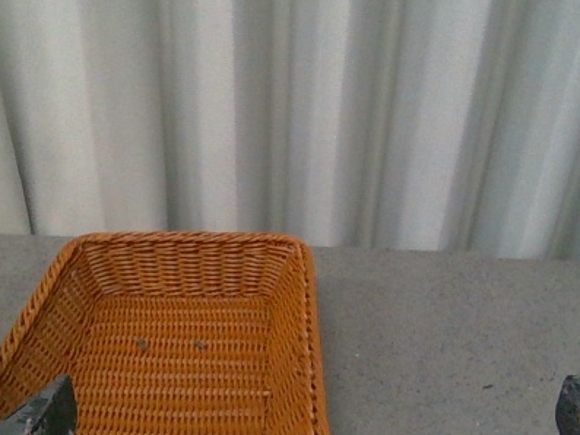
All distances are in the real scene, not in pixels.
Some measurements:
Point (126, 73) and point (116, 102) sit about 3 cm from each other.
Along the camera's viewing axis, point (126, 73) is 63 cm out.
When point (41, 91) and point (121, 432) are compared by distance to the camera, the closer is point (121, 432).
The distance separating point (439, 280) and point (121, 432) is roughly 40 cm.
